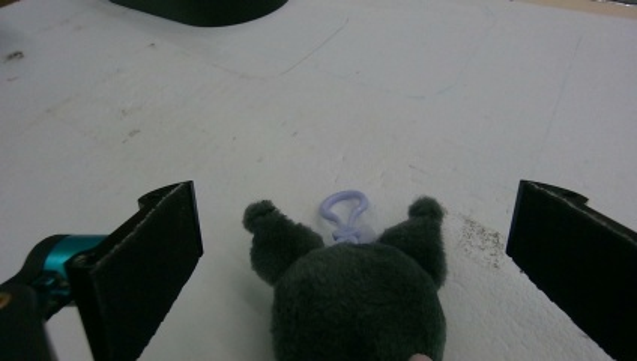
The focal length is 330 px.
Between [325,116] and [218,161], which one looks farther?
[325,116]

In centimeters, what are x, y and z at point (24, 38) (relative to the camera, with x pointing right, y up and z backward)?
(-34.7, 16.7, -38.4)

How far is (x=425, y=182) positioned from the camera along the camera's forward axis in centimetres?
19.7

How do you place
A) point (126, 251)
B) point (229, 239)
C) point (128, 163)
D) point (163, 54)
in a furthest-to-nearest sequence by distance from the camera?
point (163, 54) > point (128, 163) > point (229, 239) > point (126, 251)

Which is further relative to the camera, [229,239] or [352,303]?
[229,239]

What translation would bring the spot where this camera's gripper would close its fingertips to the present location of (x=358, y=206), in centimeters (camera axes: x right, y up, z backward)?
(1.4, -0.9, -7.6)

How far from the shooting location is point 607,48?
0.269 meters

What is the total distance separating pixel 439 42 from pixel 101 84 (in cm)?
31.5

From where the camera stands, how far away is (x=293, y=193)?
20.1 cm

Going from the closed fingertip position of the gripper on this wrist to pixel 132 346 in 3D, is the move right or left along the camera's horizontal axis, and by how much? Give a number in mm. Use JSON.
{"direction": "left", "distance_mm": 44}

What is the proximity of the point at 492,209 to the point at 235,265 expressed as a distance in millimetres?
144

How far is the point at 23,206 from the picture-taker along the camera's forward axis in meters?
0.213

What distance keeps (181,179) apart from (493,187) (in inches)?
7.70

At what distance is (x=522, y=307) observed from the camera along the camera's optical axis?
5.80 inches

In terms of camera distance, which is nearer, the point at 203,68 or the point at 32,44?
the point at 203,68

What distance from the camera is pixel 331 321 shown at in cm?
10.4

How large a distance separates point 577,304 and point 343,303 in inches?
2.41

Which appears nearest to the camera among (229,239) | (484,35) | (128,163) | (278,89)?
(229,239)

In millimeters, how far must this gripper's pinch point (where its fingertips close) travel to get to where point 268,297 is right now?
78

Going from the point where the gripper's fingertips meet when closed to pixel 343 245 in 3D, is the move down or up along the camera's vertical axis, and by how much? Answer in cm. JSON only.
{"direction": "down", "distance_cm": 1.9}

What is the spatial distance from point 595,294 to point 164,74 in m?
0.333

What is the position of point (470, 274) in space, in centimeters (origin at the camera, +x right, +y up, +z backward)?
(7.5, -4.6, -15.9)

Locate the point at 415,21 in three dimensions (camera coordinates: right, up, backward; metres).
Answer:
(0.098, 0.159, -0.327)

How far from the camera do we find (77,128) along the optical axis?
26.2 cm

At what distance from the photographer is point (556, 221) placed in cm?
7.7

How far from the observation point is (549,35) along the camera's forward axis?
0.952 ft

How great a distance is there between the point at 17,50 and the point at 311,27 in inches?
13.07
